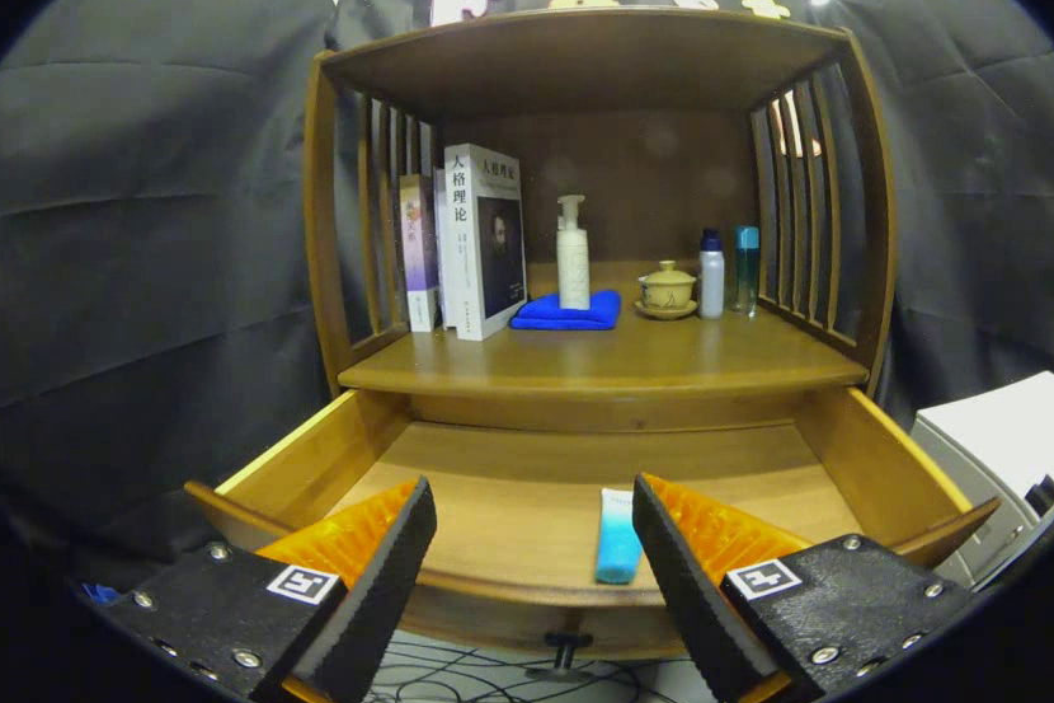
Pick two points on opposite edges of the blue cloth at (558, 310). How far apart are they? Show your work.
Physical span ≈ 13.3 cm
Opposite edges: (520, 310), (620, 310)
Span in the image = 620 - 520 = 100 px
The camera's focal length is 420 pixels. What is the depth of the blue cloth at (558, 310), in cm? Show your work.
Distance = focal length * physical span / span in the image = 420 * 13.3 / 100 = 55.9 cm
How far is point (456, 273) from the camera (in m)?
0.497
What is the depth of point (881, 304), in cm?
26.9
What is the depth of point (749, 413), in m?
0.412
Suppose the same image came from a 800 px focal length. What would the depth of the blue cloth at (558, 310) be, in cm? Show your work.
Distance = focal length * physical span / span in the image = 800 * 13.3 / 100 = 106.4 cm
